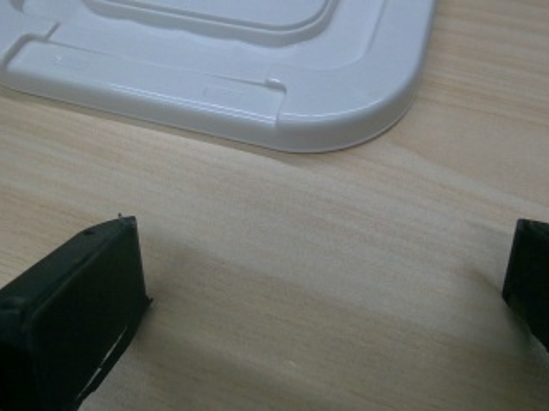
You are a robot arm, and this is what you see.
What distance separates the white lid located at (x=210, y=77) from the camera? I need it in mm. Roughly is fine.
119
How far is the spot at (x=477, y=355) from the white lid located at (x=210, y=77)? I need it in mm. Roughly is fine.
108
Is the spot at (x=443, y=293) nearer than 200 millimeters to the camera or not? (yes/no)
yes
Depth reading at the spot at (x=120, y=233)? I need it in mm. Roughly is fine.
74
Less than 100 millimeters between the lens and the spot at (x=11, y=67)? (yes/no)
no
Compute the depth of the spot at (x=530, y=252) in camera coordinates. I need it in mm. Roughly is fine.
75
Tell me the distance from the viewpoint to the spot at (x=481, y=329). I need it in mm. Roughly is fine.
91
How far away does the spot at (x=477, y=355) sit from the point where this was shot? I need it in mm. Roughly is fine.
88
